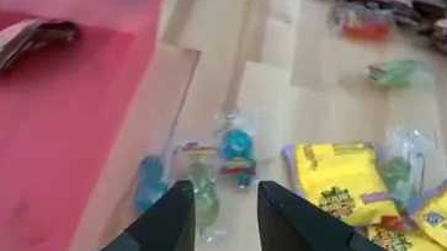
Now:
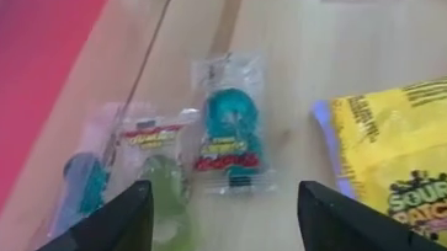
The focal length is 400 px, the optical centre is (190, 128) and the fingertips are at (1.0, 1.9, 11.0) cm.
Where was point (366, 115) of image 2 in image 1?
[311, 156]
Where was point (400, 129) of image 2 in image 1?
[328, 166]
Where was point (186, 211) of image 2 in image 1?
[216, 194]
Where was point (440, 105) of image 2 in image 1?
[348, 156]
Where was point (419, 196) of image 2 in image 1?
[334, 198]
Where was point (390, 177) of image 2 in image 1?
[321, 189]
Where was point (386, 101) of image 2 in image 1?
[322, 150]
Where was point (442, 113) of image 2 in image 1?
[348, 160]
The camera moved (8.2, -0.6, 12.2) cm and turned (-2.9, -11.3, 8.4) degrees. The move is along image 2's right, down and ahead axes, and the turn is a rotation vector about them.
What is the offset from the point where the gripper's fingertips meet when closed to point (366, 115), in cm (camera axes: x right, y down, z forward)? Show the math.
In image 1: (311, 156)
Lens distortion: small
With the camera's turn undone = (311, 156) rotated by (2.9, 11.3, -8.4) degrees = (405, 112)
Parallax in x = 405 - 366 = 39 px
Pixels from centre = 405 - 190 = 215 px
Depth = (focal length * move right - pixels from centre * move ahead) / parallax = (400 * 8.2 - 215 * 12.2) / 39 = (3280 - 2623) / 39 = 657 / 39 = 16.8 cm
Right of the camera = (x - centre x) * depth / focal length = (366 - 190) * 16.8 / 400 = 7.4 cm
Down from the camera = (y - centre y) * depth / focal length = (115 - 128) * 16.8 / 400 = -0.5 cm
From the fingertips = (right, down, depth) - fingertips = (7.4, -0.5, 16.8) - (1.0, 1.9, 11.0) = (6.4, -2.4, 5.8) cm
Would the fingertips close on that exact spot? no
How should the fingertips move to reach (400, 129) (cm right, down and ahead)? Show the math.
In image 1: (328, 166)
Lens distortion: small
With the camera's turn undone = (328, 166) rotated by (2.9, 11.3, -8.4) degrees = (426, 120)
Parallax in x = 426 - 400 = 26 px
Pixels from centre = 426 - 190 = 236 px
Depth = (focal length * move right - pixels from centre * move ahead) / parallax = (400 * 8.2 - 236 * 12.2) / 26 = (3280 - 2879.2) / 26 = 400.8 / 26 = 15.4 cm
Right of the camera = (x - centre x) * depth / focal length = (400 - 190) * 15.4 / 400 = 8.1 cm
Down from the camera = (y - centre y) * depth / focal length = (129 - 128) * 15.4 / 400 = 0.0 cm
From the fingertips = (right, down, depth) - fingertips = (8.1, 0.0, 15.4) - (1.0, 1.9, 11.0) = (7.1, -1.9, 4.4) cm
Would the fingertips close on that exact spot? no
